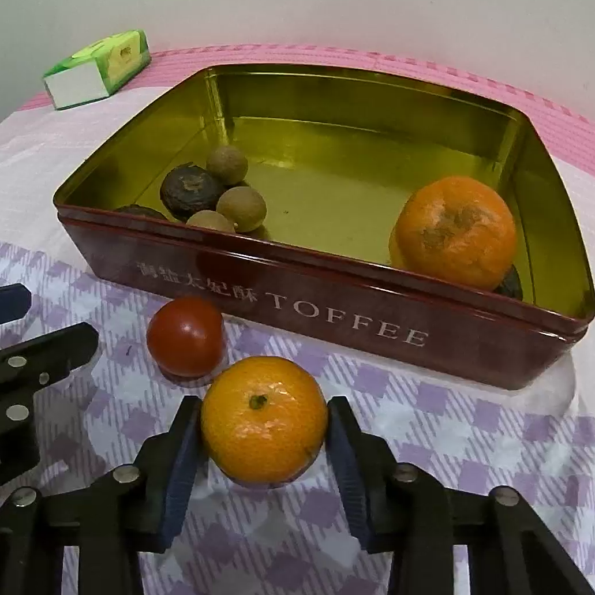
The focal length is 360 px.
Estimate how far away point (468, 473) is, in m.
0.108
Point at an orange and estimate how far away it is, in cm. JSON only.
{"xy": [264, 408], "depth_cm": 10.0}
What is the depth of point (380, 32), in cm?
31.5
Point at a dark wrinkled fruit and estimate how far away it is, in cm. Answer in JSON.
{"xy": [190, 189], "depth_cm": 17.6}
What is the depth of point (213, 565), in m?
0.101
